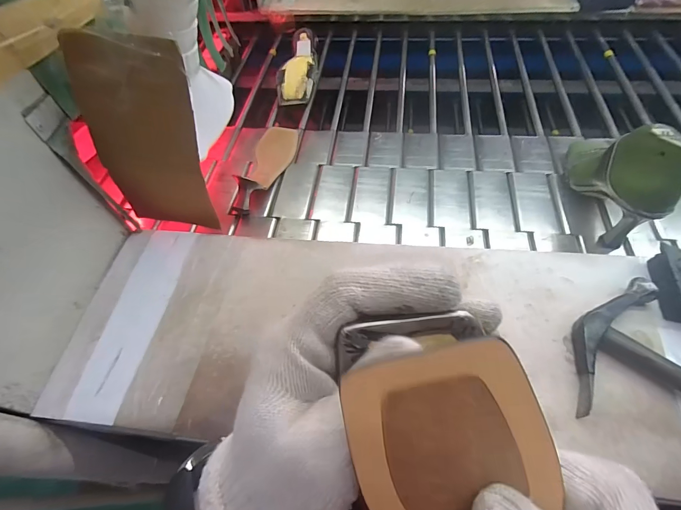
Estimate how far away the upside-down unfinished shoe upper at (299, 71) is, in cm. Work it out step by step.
Edge pixels: (299, 29), (294, 105)
Physical size ~ 16.4 cm
Apparent size = sqrt((299 - 294)**2 + (105 - 29)**2) = 76 px
Focal length ~ 360 px
Depth = focal length * physical size / apparent size = 360 * 16.4 / 76 = 77.7 cm
